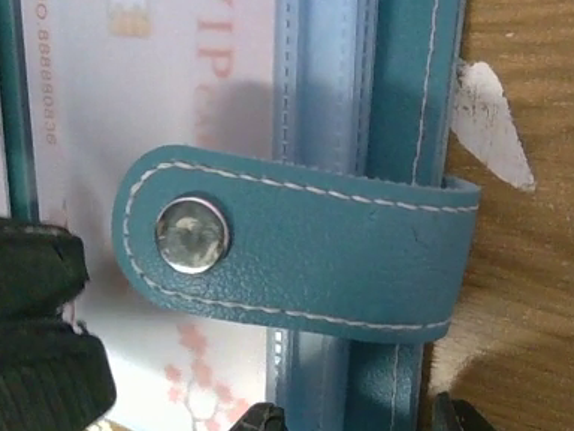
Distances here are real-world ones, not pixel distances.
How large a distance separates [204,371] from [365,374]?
2.8 cm

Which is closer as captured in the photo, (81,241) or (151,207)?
(151,207)

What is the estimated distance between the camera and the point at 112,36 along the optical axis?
0.098 meters

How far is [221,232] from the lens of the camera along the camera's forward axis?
2.89 inches

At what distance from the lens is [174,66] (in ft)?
0.302

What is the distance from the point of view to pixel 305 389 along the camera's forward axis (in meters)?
0.092

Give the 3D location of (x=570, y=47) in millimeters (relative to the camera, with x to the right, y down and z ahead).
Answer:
(37, -22, 74)

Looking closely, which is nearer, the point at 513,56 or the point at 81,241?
the point at 513,56

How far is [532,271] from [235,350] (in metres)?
0.049

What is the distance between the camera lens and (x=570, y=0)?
0.238 ft

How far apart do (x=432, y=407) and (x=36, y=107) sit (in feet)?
0.286

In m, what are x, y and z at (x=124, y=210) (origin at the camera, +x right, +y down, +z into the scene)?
(-0.020, -0.001, 0.078)

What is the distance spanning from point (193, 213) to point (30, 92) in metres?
0.055

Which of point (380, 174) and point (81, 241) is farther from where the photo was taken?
point (81, 241)

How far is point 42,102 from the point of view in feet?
0.363

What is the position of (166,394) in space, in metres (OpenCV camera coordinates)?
(-0.022, 0.033, 0.109)

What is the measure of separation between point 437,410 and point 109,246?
6.4 centimetres

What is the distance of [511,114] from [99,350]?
67 mm

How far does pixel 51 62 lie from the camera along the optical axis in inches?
4.22

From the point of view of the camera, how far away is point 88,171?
0.356 ft

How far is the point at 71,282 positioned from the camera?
0.349 ft
